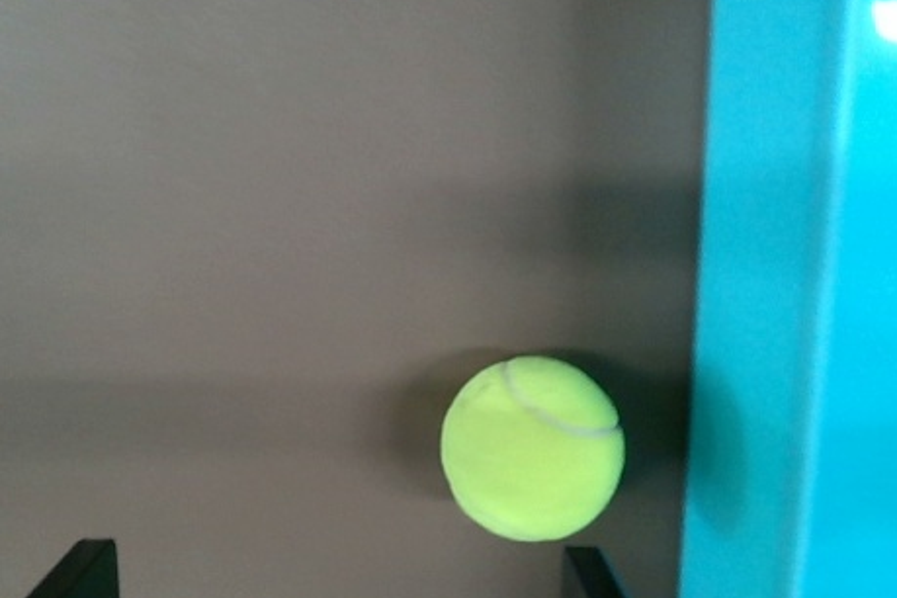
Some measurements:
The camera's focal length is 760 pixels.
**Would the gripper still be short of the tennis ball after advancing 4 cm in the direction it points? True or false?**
True

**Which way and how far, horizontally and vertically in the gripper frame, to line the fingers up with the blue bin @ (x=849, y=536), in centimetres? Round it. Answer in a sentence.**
The gripper should go 21 cm to the right and 7 cm down.

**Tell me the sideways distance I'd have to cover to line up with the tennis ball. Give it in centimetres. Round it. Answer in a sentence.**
It comes to 6 cm to the right.

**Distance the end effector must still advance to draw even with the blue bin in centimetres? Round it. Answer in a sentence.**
That'd be 16 cm.

